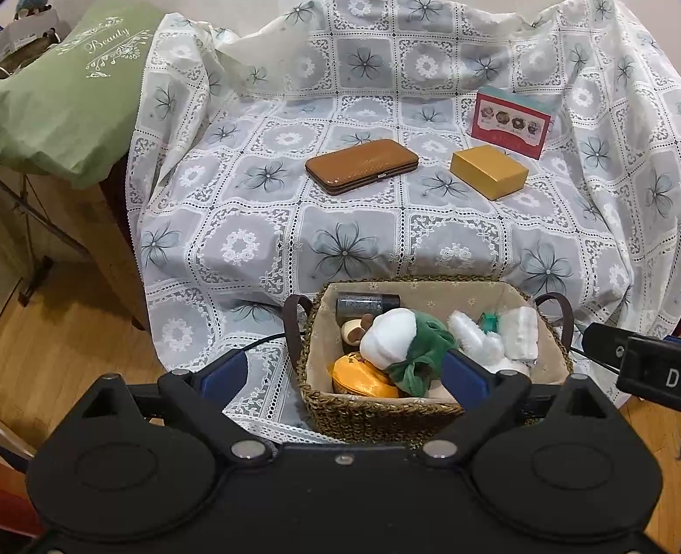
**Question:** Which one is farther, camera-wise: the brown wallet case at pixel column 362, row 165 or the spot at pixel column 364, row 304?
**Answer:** the brown wallet case

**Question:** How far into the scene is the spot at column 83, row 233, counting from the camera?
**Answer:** about 56.9 cm

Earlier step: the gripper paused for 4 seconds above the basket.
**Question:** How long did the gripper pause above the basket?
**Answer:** It paused for 4 seconds.

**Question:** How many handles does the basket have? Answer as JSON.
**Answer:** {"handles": 2}

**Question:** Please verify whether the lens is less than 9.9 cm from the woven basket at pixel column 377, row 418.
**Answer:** no

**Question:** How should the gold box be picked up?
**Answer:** Grip opposite sides gently, without crushing it.

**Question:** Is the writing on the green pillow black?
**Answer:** No, it's white.

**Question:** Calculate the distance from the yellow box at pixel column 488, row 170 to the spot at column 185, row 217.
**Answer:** about 40.9 cm

